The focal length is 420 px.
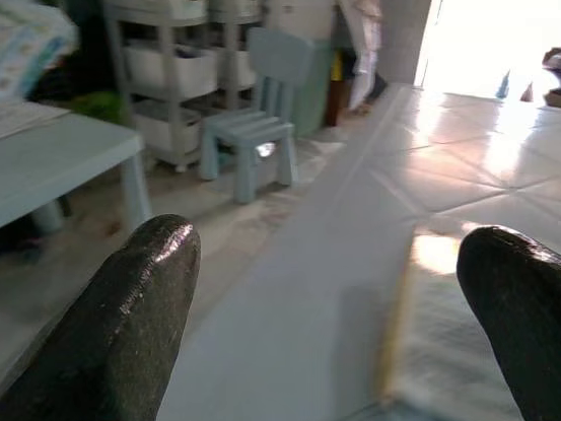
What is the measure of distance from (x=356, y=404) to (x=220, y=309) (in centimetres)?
8.2

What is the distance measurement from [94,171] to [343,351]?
0.905 meters

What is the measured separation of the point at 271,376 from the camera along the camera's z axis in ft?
0.561

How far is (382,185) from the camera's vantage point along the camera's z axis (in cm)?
36.1

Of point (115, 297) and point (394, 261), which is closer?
point (115, 297)

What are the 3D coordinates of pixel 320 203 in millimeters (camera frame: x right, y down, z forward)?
(31, -6, 319)

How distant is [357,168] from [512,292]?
12.45 inches

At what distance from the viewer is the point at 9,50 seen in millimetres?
1251

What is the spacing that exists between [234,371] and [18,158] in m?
0.944

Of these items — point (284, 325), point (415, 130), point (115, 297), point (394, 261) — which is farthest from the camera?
point (415, 130)

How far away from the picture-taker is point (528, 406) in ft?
0.241

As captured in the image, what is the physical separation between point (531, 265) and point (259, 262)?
0.596ft

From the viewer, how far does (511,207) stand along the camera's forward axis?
349 mm

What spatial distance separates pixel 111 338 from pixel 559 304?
0.242 ft

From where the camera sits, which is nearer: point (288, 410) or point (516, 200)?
point (288, 410)

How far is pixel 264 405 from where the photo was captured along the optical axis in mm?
159

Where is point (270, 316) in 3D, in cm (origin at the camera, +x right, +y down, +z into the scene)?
(-0.5, 5.2, 20.5)

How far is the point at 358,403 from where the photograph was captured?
16.2 cm

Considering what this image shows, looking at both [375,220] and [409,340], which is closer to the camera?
[409,340]

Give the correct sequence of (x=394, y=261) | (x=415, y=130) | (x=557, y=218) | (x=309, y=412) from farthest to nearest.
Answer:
(x=415, y=130)
(x=557, y=218)
(x=394, y=261)
(x=309, y=412)

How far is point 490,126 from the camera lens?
55.2 cm

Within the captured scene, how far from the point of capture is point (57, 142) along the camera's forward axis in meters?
0.999

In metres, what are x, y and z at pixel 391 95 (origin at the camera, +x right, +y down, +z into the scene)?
(0.175, -0.182, 0.642)
